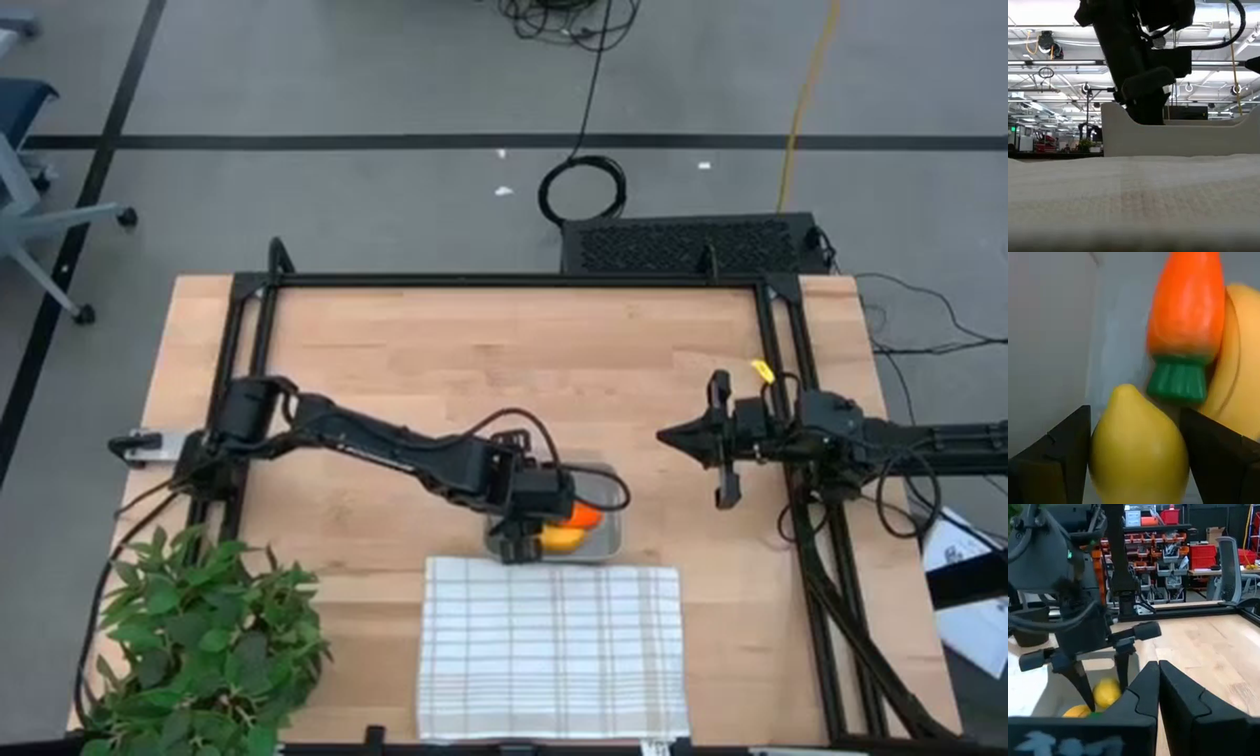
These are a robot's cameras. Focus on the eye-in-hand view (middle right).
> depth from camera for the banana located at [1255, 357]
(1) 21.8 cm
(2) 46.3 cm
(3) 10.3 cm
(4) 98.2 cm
(3)
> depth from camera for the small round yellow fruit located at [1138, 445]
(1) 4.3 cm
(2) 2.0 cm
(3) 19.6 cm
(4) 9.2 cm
(4)
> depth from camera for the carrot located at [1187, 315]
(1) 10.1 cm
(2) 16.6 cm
(1)
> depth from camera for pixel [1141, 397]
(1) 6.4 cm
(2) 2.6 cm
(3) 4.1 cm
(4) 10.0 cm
(4)
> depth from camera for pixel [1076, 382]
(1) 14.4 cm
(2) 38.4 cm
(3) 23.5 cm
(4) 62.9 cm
(1)
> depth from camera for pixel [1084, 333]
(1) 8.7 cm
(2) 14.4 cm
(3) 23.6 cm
(2)
